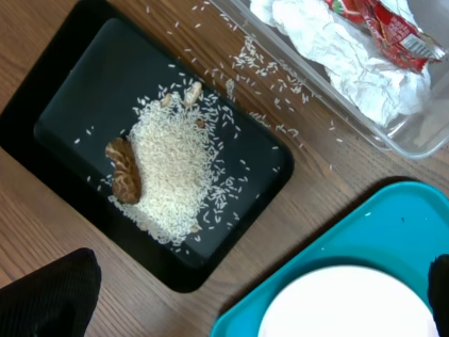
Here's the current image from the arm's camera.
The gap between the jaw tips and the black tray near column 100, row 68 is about 13.9 inches.
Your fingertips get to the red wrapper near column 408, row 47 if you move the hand 4.8 inches right, 0.7 inches up and 9.3 inches forward.
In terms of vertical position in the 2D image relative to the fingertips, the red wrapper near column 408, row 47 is further up.
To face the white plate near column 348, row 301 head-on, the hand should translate 3.4 inches right and 9.1 inches down.
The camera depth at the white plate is 14.2 inches.
